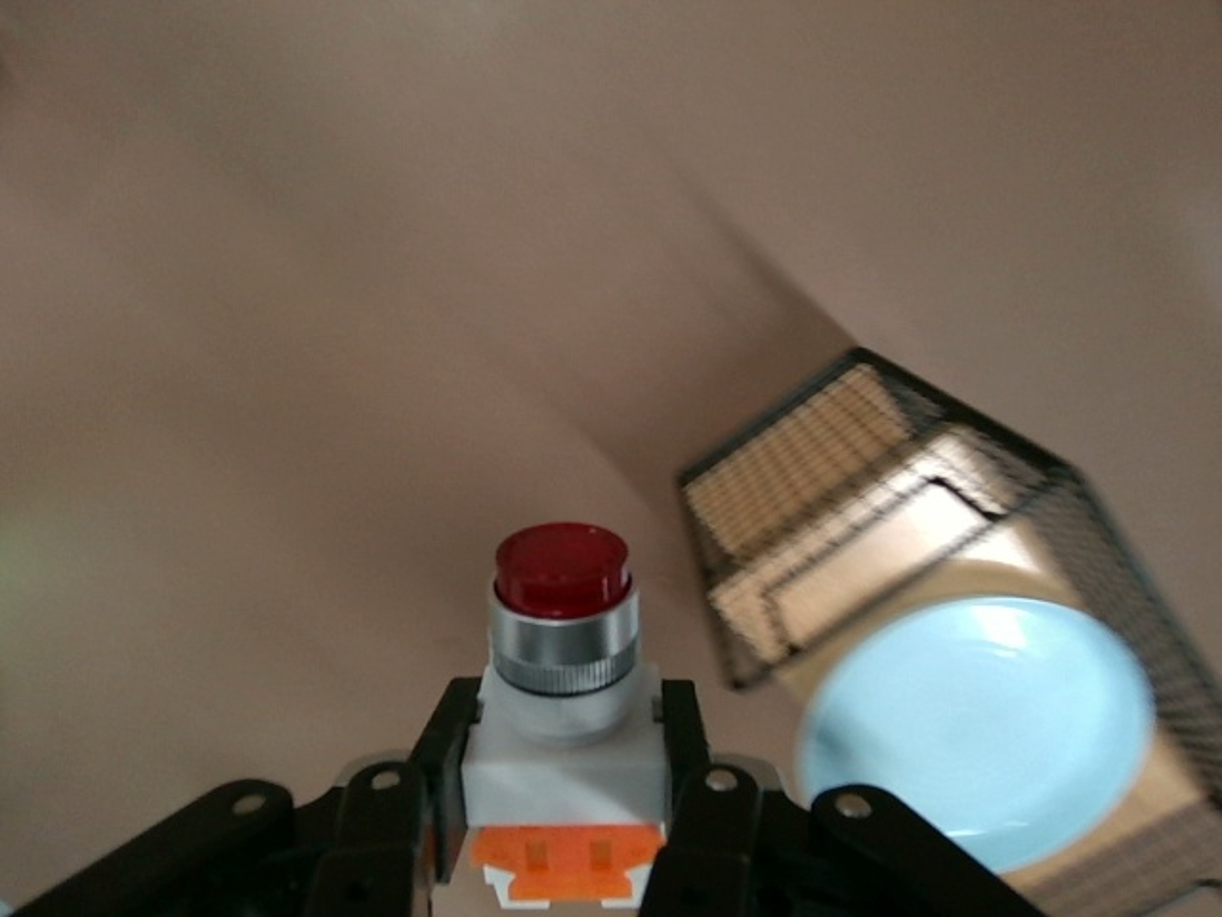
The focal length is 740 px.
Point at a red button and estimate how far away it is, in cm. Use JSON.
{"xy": [562, 572], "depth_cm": 12.7}
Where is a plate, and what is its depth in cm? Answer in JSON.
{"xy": [999, 711], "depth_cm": 41.2}
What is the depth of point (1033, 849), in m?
0.422
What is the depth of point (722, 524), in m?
0.455
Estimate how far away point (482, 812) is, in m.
0.134
